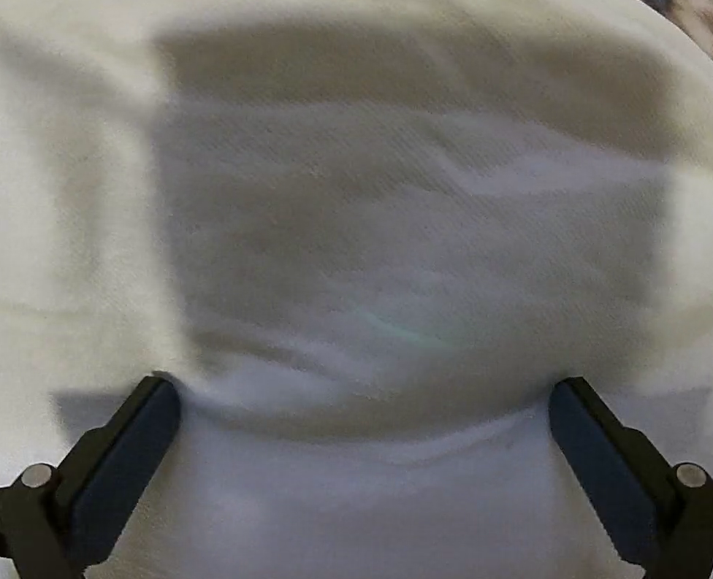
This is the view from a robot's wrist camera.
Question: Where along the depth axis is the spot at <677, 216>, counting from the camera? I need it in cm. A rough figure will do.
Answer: Roughly 9 cm.

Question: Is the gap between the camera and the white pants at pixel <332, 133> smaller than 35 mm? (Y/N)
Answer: N

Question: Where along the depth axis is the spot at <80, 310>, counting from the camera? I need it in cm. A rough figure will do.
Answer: 9 cm.

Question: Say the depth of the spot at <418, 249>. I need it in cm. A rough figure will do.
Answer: About 9 cm from the camera.

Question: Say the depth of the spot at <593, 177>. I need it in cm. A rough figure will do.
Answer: I'd say 9 cm.

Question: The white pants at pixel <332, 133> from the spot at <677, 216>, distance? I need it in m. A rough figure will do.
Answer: Roughly 0.09 m.

